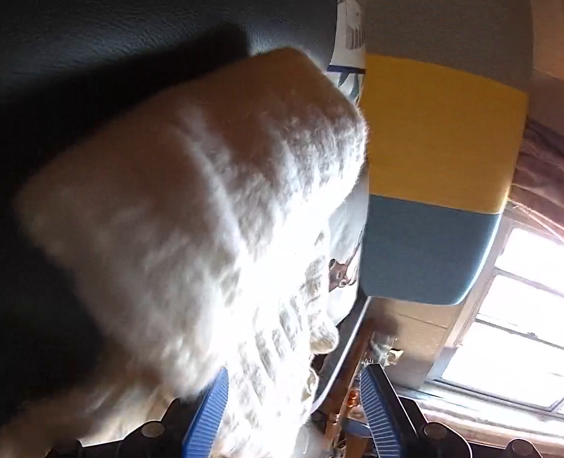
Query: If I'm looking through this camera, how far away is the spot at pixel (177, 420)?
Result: 7.3 centimetres.
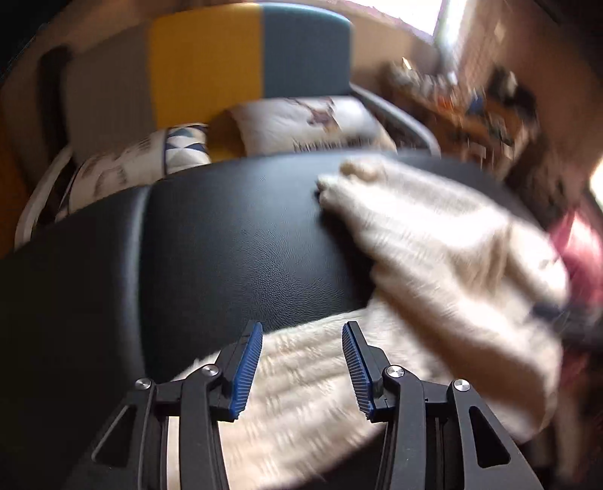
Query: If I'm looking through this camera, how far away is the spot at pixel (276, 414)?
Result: 14.0 centimetres.
